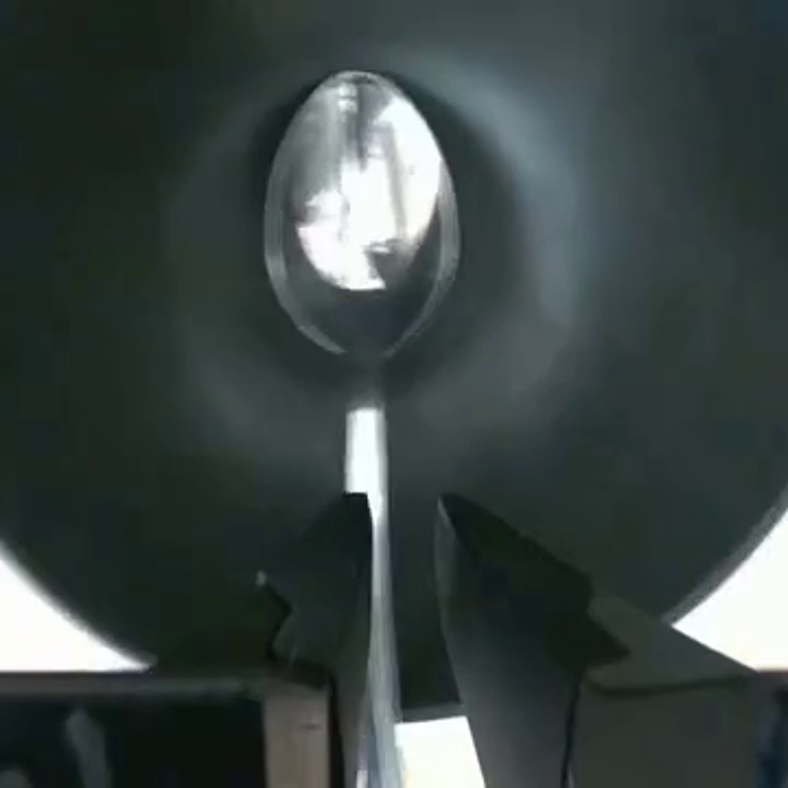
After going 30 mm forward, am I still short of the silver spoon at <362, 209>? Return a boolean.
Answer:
True
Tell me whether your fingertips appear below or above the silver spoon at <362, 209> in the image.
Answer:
Below
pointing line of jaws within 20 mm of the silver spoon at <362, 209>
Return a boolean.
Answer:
False
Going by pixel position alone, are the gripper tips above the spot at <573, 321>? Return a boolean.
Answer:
False
